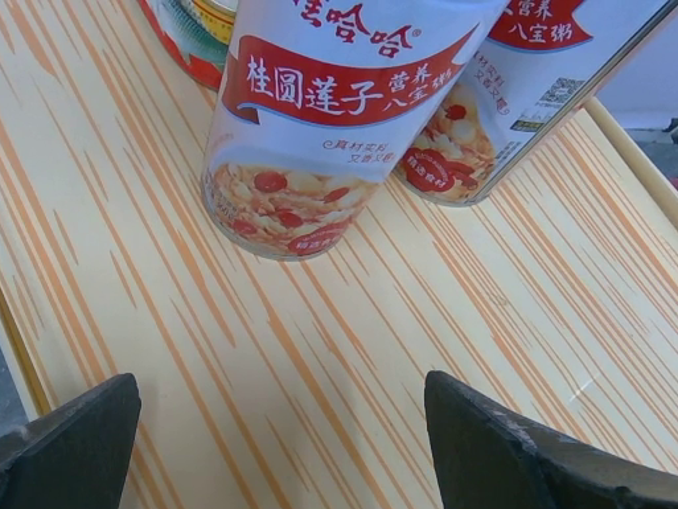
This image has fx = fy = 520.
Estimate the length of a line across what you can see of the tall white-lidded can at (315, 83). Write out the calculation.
Actual size ≈ 5.9 cm
Edge pixels: (234, 28), (407, 146)
Size in the image = sqrt((407 - 234)^2 + (146 - 28)^2) = 209 px
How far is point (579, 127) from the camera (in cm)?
26.8
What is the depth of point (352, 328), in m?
0.196
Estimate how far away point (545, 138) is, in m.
0.201
